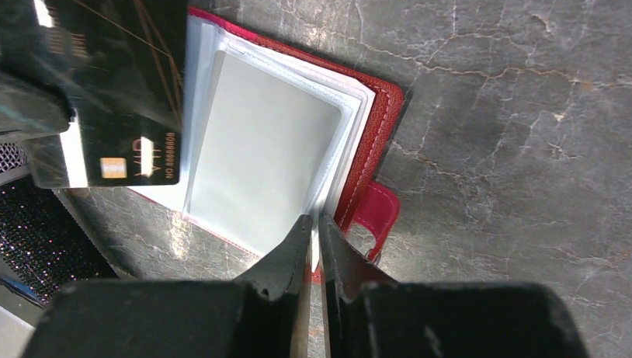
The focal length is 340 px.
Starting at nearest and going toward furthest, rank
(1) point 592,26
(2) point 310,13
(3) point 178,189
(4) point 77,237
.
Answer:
(1) point 592,26, (2) point 310,13, (3) point 178,189, (4) point 77,237

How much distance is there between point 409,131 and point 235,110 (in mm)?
72

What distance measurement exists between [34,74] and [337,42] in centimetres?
10.3

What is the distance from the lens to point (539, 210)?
120 mm

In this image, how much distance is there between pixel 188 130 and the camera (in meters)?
0.150

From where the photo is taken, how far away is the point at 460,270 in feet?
0.462

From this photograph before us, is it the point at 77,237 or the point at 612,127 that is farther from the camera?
the point at 77,237

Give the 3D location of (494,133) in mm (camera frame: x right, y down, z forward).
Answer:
(62, -16, 115)

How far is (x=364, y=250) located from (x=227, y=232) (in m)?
0.072

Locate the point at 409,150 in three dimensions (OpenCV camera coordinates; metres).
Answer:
(0.036, -0.011, 0.128)

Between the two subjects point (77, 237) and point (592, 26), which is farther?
point (77, 237)

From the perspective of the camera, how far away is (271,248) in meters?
0.166

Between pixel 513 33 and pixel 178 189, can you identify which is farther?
pixel 178 189

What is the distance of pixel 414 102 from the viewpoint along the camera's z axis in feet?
0.394

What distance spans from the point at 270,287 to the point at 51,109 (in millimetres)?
102

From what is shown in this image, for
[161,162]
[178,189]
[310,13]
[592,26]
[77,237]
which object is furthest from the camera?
[77,237]

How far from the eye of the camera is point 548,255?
0.125 meters

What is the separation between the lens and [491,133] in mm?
115

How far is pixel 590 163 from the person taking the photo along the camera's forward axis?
0.355 feet

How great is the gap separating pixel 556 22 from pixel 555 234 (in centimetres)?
7.3

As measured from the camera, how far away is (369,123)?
12.4cm

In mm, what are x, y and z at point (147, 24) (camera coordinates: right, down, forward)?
(-58, -53, 116)

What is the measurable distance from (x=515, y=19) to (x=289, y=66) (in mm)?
75
